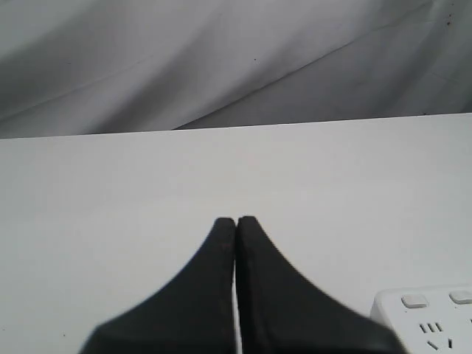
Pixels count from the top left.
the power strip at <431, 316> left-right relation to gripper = right
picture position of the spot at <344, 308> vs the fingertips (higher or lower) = lower
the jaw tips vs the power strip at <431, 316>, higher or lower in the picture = higher
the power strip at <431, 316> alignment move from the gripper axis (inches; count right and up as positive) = (5.9, -5.5)
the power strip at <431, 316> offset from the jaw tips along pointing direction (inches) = 4.8
